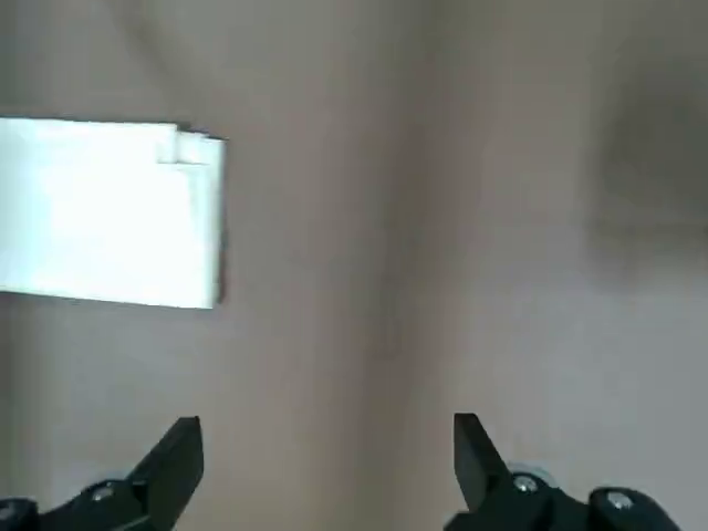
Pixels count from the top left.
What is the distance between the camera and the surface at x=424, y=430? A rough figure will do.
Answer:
approximately 64 centimeters
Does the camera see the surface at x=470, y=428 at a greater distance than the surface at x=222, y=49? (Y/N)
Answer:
N
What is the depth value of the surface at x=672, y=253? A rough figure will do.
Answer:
approximately 59 centimeters
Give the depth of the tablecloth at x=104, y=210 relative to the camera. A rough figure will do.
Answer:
approximately 63 centimeters
